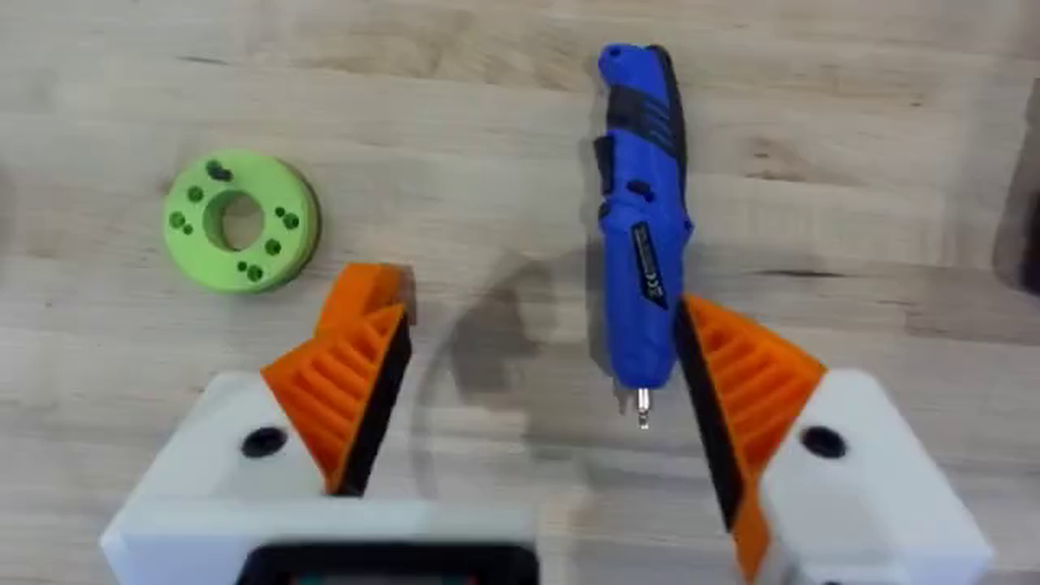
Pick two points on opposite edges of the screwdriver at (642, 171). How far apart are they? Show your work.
Actual span ≈ 20.0 cm
Edges: (634, 46), (656, 388)
Span in the image = √((656 − 634)² + (388 − 46)²) = 343 px
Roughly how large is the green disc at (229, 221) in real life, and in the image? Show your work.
Actual span ≈ 9.2 cm
Edges: (163, 221), (319, 221)
Span in the image = 319 − 163 = 156 px
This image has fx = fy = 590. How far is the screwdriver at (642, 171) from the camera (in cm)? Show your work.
Depth = focal length × actual span ÷ span in the image = 590 × 20.0 ÷ 343 = 34.4 cm
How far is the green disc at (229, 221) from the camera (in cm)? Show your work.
Depth = focal length × actual span ÷ span in the image = 590 × 9.2 ÷ 156 = 34.8 cm
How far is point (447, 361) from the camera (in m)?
0.378
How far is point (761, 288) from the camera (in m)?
0.379
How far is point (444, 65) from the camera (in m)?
0.383
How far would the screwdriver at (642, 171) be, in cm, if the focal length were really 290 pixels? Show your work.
Depth = focal length × actual span ÷ span in the image = 290 × 20.0 ÷ 343 = 16.9 cm
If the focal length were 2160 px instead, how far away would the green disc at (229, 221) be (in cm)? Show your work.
Depth = focal length × actual span ÷ span in the image = 2160 × 9.2 ÷ 156 = 127.4 cm
